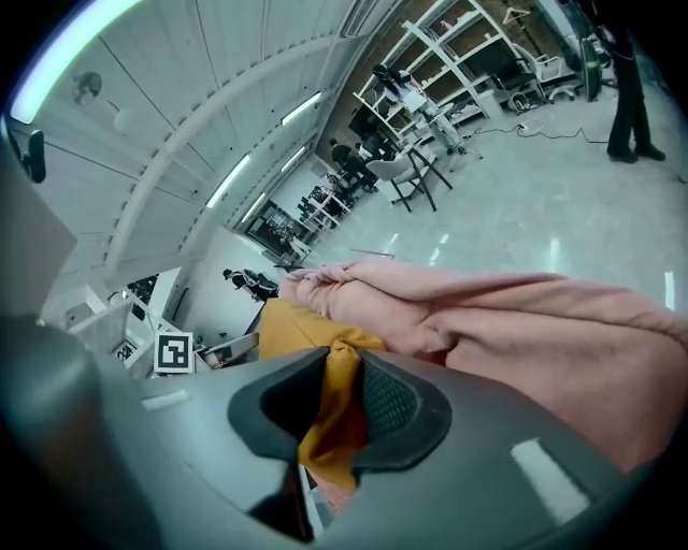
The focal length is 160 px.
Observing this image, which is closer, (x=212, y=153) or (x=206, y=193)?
(x=212, y=153)

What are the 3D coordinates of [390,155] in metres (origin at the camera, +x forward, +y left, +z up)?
(3.447, -1.125, 2.814)

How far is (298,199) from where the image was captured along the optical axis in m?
5.242

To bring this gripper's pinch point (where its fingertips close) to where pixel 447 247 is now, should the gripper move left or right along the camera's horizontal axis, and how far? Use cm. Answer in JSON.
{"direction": "right", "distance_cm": 81.1}

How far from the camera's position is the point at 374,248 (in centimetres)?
208.3

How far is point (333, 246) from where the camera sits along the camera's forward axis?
3620mm

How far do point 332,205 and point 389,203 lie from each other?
7.938ft

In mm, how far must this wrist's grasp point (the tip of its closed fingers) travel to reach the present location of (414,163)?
1671

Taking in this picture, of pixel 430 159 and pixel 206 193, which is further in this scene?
pixel 206 193

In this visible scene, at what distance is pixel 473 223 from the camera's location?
1042 millimetres

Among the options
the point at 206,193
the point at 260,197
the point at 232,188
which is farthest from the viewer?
the point at 260,197

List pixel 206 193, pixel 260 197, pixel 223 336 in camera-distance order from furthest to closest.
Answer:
pixel 260 197, pixel 223 336, pixel 206 193

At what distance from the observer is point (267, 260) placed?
461.1 cm

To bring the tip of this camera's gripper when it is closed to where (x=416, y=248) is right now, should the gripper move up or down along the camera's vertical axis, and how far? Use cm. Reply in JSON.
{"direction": "up", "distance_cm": 24.4}

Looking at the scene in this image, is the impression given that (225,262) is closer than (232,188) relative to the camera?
No

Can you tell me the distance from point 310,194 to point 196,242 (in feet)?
10.288

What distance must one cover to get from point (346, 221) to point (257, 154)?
8.858ft

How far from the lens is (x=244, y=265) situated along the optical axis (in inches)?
170.82

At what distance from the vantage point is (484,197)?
3.475 ft

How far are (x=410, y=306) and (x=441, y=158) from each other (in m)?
2.954

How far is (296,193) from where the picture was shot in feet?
17.096

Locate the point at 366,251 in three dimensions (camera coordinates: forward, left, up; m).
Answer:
(2.227, -0.290, 0.240)

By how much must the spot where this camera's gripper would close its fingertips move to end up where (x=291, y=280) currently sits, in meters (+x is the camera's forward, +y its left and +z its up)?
(0.350, 0.147, 0.019)

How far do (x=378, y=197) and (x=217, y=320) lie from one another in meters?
5.516

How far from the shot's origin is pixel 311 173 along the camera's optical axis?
5.297 m

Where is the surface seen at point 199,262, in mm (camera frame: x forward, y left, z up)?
(3767, 4214, 187)

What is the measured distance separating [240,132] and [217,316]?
15.514 ft
